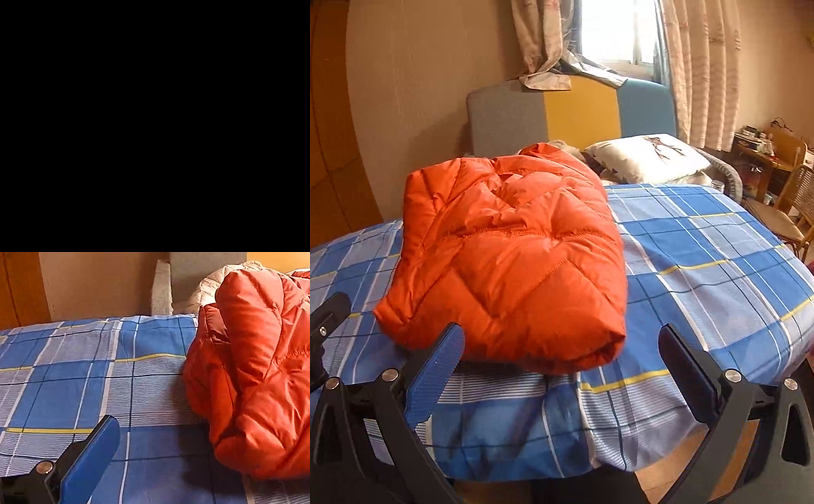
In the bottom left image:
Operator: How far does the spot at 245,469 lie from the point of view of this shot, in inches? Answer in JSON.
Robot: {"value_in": 7}
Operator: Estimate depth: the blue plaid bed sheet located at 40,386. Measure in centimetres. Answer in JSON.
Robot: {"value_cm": 43}
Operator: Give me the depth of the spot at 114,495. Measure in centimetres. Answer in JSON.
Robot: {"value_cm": 26}
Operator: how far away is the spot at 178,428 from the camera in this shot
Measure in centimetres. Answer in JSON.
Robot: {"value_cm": 32}
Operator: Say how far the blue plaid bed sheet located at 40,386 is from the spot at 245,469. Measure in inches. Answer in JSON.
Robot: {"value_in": 15}
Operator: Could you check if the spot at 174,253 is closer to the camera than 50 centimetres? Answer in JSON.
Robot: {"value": false}
